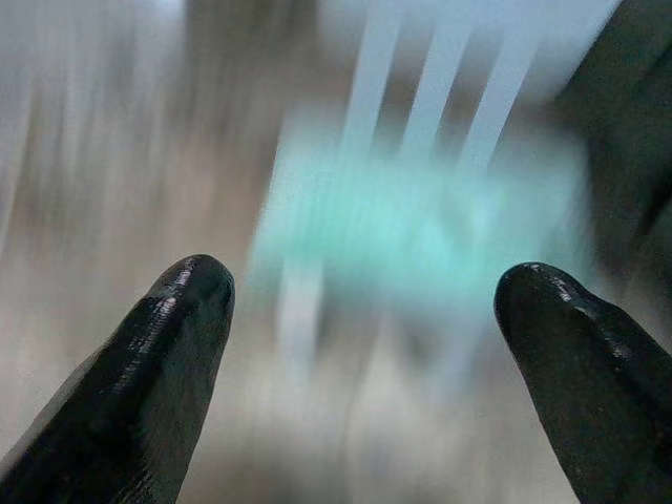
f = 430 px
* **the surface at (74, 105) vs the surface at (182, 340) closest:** the surface at (182, 340)
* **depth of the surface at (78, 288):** 31.4 inches
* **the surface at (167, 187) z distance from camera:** 33.1 inches
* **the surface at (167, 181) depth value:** 33.2 inches
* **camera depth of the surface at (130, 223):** 32.7 inches
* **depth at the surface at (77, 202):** 32.7 inches
